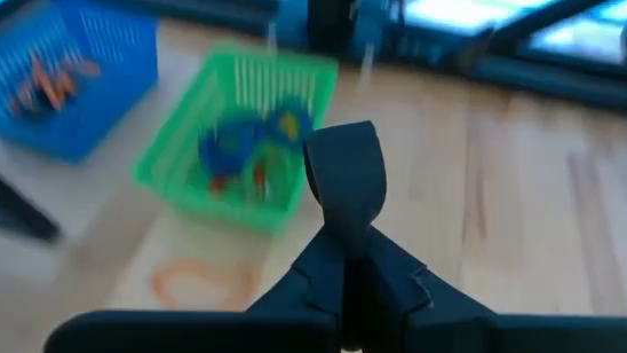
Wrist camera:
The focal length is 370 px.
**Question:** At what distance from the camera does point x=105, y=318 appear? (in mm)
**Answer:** That's 35mm.

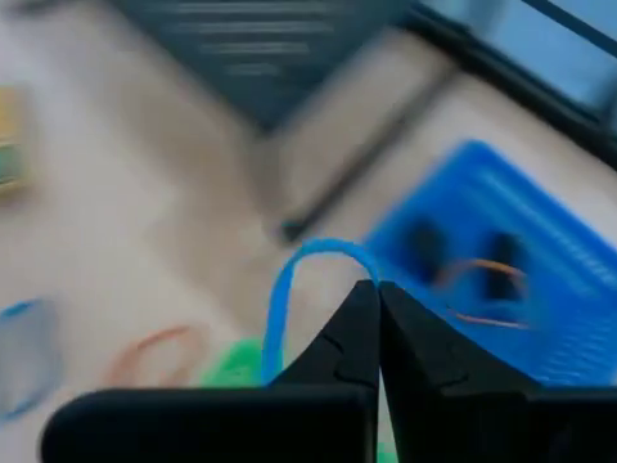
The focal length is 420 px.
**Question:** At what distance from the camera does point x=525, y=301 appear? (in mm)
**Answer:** That's 282mm.

